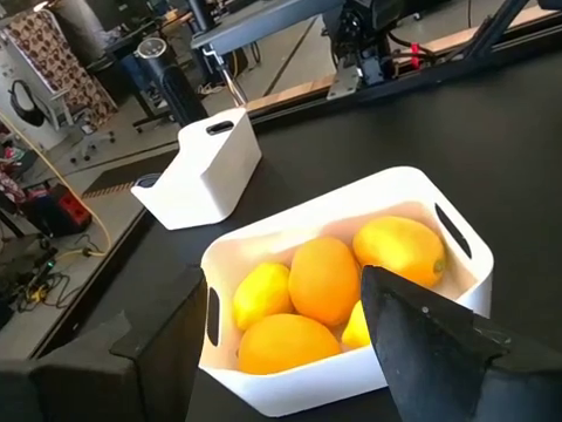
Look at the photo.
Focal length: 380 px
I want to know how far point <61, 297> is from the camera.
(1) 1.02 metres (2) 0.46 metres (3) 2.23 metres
3
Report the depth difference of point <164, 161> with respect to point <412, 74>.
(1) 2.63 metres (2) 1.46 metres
1
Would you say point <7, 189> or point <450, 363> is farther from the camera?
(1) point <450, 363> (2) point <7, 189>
2
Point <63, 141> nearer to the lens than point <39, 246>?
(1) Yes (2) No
2
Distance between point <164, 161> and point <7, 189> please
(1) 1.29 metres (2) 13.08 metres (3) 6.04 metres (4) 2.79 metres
1
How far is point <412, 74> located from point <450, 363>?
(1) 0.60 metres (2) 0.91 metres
1
